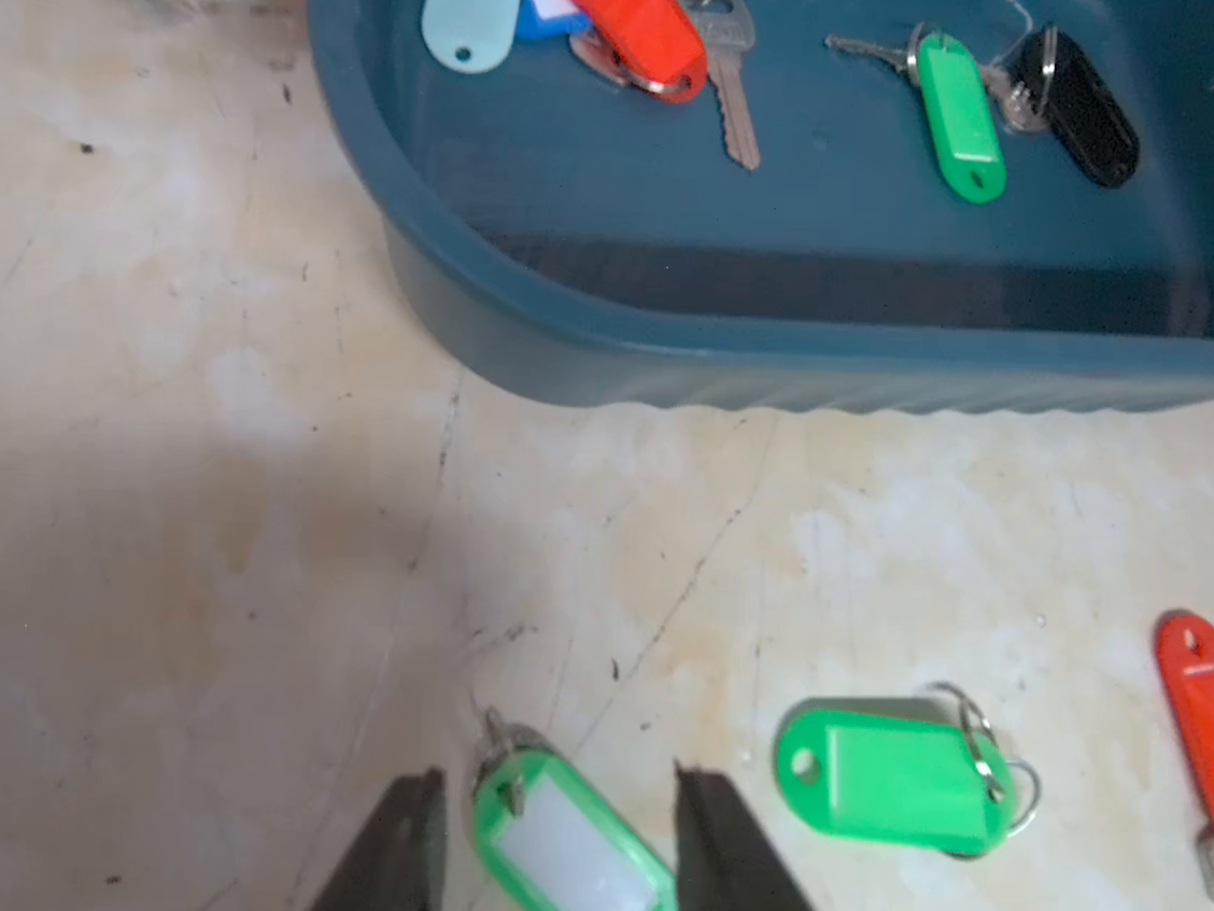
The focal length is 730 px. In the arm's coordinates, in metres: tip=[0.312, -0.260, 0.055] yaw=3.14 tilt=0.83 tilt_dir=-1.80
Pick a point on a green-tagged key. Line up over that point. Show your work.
Green-tagged key: at (575, 865)
Spot straight below the gripper: (498, 770)
Offset right in the picture ≈ 0.014 m
Offset up in the picture ≈ -0.015 m
Picture right, in the arm's axes = (cos(yaw), sin(yaw)) = (cos(3.14), sin(3.14)) = (-1.000, 0.002)
Picture up, in the arm's axes = (-sin(yaw), cos(yaw)) = (-0.002, -1.000)
Move = offset right · picture right + offset up · picture up = 0.014 · (-1.000, 0.002) + (-0.015) · (-0.002, -1.000) = (-0.014, 0.015) m
Goal = tip + move = (0.312, -0.260) + (-0.014, 0.015) = (0.298, -0.245) m
Distance to move = √((-0.014)² + 0.015²) = 0.021 m
Lined up before the move (within 0.02 m)? 0.021 ≥ 0.02, so no
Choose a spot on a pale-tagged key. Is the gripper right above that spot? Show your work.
Pale-tagged key: at (725, 26)
Spot straight below the gripper: (498, 770)
Offset right in the picture ≈ 0.058 m
Offset up in the picture ≈ 0.170 m
Picture right, in the arm's axes = (cos(yaw), sin(yaw)) = (cos(3.14), sin(3.14)) = (-1.000, 0.002)
Picture up, in the arm's axes = (-sin(yaw), cos(yaw)) = (-0.002, -1.000)
Move = offset right · picture right + offset up · picture up = 0.058 · (-1.000, 0.002) + 0.170 · (-0.002, -1.000) = (-0.058, -0.170) m
Goal = tip + move = (0.312, -0.260) + (-0.058, -0.170) = (0.254, -0.430) m
Distance to move = √((-0.058)² + (-0.170)²) = 0.180 m
Lined up (within 0.02 m)? 0.180 ≥ 0.02, so no
